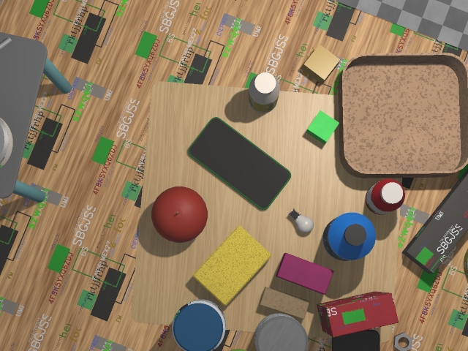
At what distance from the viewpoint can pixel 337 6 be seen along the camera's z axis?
158.1cm

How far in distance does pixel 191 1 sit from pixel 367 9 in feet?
2.969

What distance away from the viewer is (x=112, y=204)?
1551 millimetres

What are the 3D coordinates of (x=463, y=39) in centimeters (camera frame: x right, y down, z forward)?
(54.0, -32.0, 238.7)

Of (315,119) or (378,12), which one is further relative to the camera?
(378,12)

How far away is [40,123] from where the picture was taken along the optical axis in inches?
61.58

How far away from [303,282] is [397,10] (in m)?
1.101

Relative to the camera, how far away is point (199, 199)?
1.494 metres

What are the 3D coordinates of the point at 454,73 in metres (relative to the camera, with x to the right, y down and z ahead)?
(0.339, -0.157, 1.566)

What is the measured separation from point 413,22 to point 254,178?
100.0cm

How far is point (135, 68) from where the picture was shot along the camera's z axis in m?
1.572

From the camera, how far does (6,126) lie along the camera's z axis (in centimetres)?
132.1

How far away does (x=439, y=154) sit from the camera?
1554 mm

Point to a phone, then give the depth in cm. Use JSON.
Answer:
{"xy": [239, 163], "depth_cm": 154.8}

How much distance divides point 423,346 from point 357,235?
0.806 feet

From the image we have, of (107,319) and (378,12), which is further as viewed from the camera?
(378,12)

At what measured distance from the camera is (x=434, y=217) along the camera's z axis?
1.507 meters
